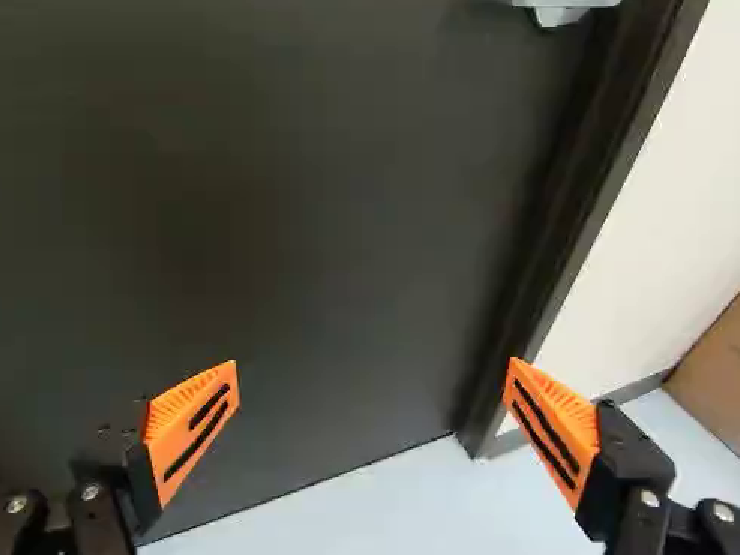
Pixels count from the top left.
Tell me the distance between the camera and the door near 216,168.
0.371m or so.
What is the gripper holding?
Nothing
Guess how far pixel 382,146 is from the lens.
Roughly 0.418m from the viewpoint.
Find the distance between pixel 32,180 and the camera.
Somewhere near 0.320m.
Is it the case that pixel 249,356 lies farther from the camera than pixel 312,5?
yes
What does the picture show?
An open gripper with orange fingers faces a dark door in a dark frame, with a white wall and pale floor beside it.
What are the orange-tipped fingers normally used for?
Gripping objects
